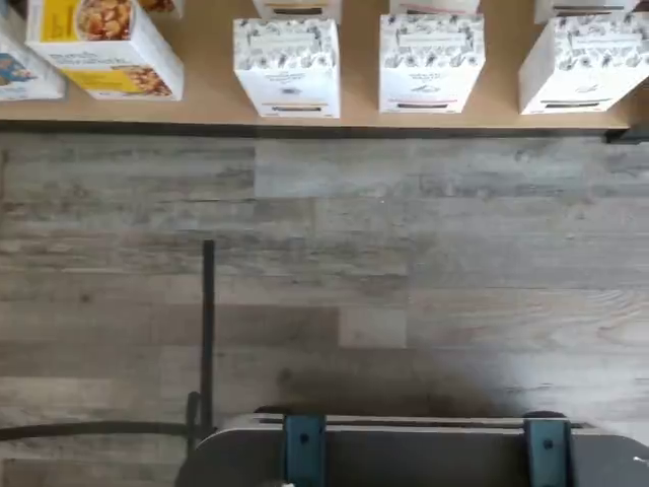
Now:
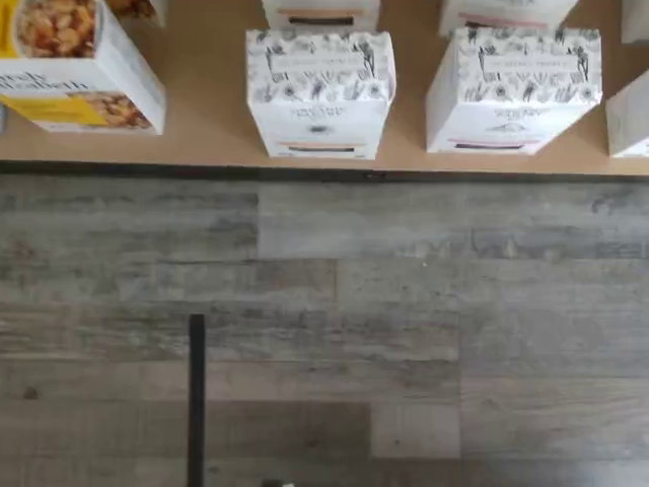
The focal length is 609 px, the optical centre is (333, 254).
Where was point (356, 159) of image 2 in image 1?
[325, 118]
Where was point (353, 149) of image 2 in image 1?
[320, 109]
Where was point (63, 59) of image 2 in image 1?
[108, 41]
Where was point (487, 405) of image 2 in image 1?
[428, 308]
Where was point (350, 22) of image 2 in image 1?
[319, 12]
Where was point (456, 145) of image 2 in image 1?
[398, 105]
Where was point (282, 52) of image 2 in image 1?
[258, 34]
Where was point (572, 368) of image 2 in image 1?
[495, 281]
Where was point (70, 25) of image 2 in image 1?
[113, 18]
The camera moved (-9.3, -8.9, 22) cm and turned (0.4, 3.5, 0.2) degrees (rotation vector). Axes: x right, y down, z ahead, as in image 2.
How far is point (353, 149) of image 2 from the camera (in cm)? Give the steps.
Same point in image 1: (320, 109)
Lens distortion: small
Without the rotation = (320, 109) rotated by (-0.4, -3.5, -0.2) degrees = (282, 113)
Shift in x = 282 - 353 = -71 px
Pixels from centre = 282 - 333 = -51 px
Depth = (focal length * move right - pixels from centre * move ahead) / shift = (609 * (-9.3) - (-51) * 22) / (-71) = (-5663.7 - (-1122)) / (-71) = -4541.7 / (-71) = 64.0 cm
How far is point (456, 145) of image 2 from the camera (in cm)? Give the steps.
Same point in image 1: (398, 105)
Lens distortion: small
Without the rotation = (398, 105) rotated by (-0.4, -3.5, -0.2) degrees = (360, 110)
Shift in x = 360 - 456 = -96 px
Pixels from centre = 360 - 333 = 27 px
Depth = (focal length * move right - pixels from centre * move ahead) / shift = (609 * (-9.3) - 27 * 22) / (-96) = (-5663.7 - 594) / (-96) = -6257.7 / (-96) = 65.2 cm
